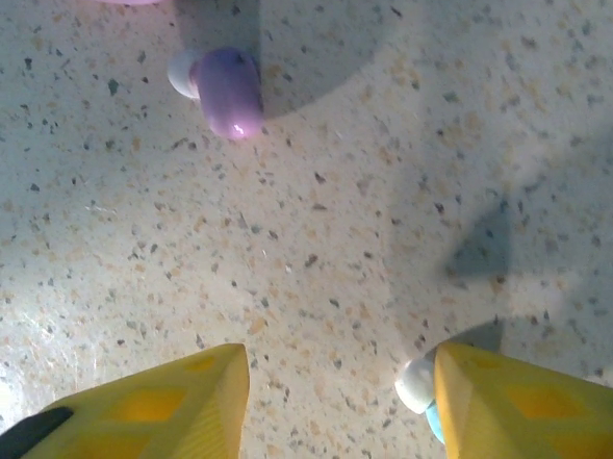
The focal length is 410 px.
Q1. Would the gripper fingertips undershoot the lilac earbud at <226, 90> given a forward move of 4 centimeters?
(1) Yes
(2) No
A1. 2

Q2. To bring the whitish-blue earbud at <416, 385> to the lilac earbud at <226, 90>, should the robot move it toward the left or the right side of the image?
(1) right
(2) left
A2. 2

Q3. What vertical direction in the picture is the lilac earbud at <226, 90> from the whitish-blue earbud at <416, 385>, up or down?
(1) down
(2) up
A3. 2

